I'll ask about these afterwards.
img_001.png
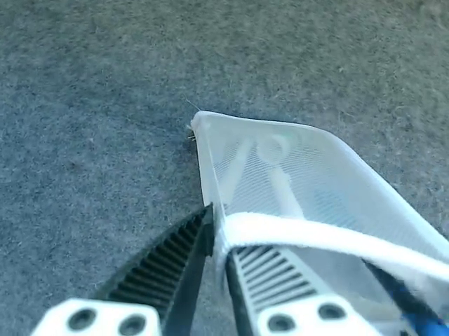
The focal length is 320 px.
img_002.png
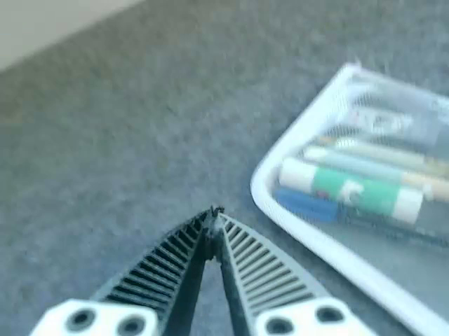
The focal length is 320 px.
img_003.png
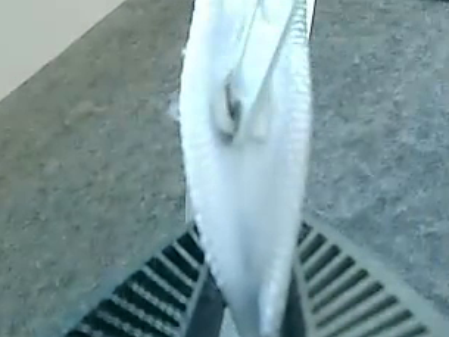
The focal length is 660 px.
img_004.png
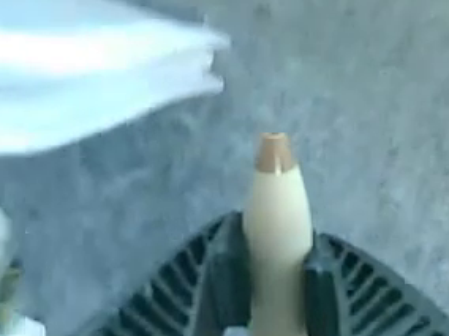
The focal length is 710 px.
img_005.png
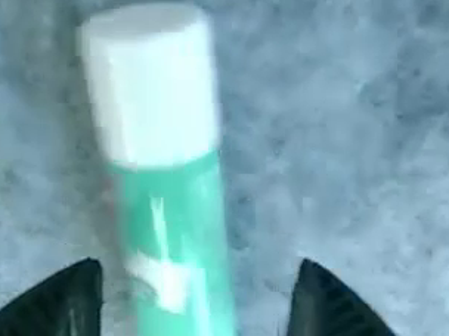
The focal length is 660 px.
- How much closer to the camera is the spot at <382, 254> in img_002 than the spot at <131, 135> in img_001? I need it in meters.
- 0.105 meters
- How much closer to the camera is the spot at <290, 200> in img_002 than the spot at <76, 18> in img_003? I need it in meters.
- 0.318 meters
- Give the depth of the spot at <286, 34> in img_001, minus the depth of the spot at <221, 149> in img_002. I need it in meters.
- 0.058 meters
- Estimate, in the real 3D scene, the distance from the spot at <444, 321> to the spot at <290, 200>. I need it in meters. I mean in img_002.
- 0.109 meters
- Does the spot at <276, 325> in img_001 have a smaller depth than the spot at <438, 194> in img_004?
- yep
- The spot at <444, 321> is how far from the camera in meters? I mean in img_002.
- 0.166 meters
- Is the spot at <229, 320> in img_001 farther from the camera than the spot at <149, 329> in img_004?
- yep
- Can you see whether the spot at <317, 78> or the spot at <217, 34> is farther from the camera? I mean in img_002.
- the spot at <217, 34>
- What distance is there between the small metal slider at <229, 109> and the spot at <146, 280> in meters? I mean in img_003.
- 0.029 meters
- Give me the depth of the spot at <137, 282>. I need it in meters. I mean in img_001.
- 0.092 meters
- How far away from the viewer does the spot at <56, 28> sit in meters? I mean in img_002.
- 0.436 meters
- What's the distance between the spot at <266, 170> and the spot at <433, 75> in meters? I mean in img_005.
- 0.033 meters
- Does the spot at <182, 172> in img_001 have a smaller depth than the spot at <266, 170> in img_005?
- nope
